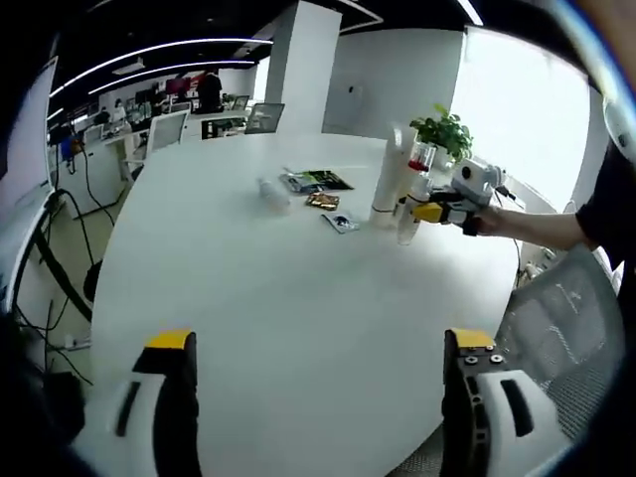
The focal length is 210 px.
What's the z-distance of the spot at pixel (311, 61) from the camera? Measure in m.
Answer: 2.111 meters
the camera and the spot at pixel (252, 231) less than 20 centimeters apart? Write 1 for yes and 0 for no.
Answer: 0
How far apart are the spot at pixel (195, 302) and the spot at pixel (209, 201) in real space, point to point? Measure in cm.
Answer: 24.0 centimeters
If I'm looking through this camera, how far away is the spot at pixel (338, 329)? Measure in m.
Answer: 0.205 meters
